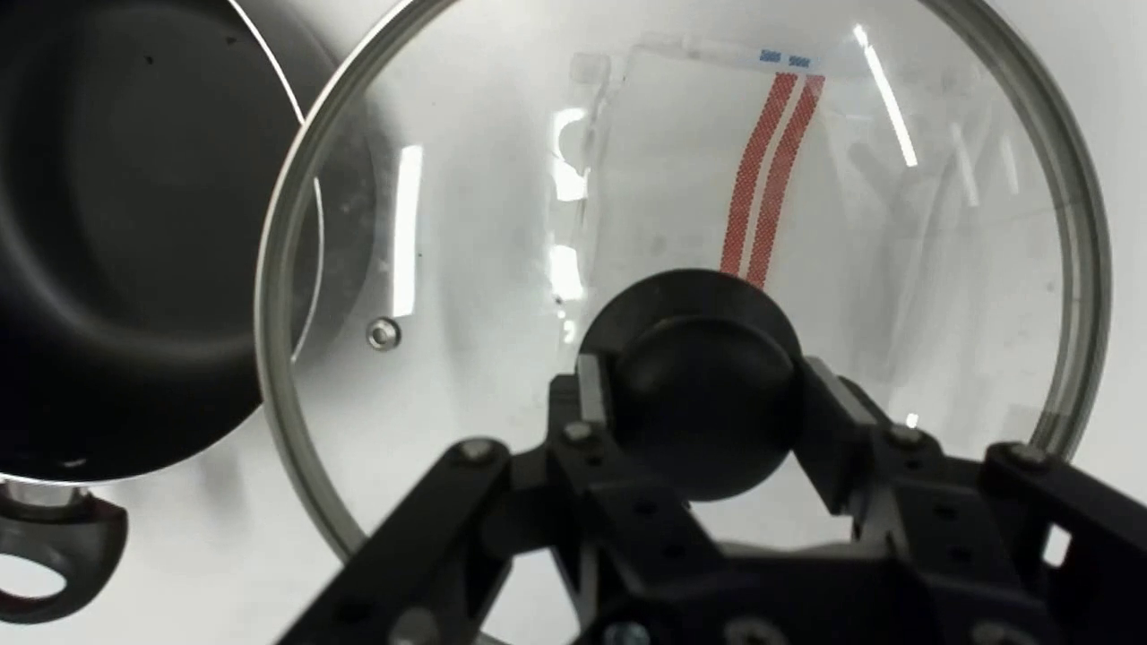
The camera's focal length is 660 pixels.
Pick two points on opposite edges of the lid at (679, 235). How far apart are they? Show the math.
Real span ≈ 24.3 cm
Edges: (257, 295), (1093, 178)
Span in the image = √((1093 − 257)² + (295 − 178)²) = 844 px
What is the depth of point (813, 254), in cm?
33.1
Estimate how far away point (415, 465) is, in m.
0.397
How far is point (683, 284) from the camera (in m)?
0.171
